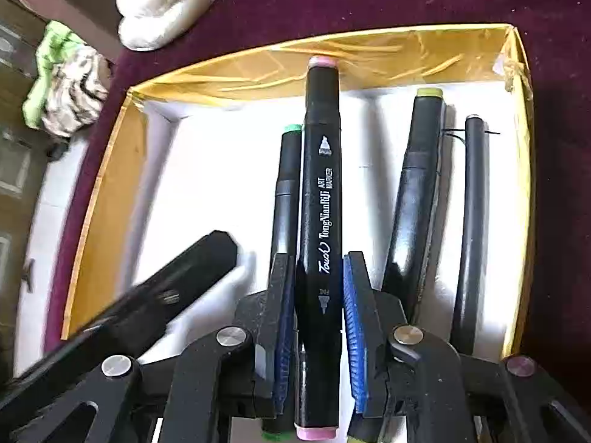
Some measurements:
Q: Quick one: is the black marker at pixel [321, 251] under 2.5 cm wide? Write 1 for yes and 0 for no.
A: 1
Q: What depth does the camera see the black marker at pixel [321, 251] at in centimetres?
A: 11.9 cm
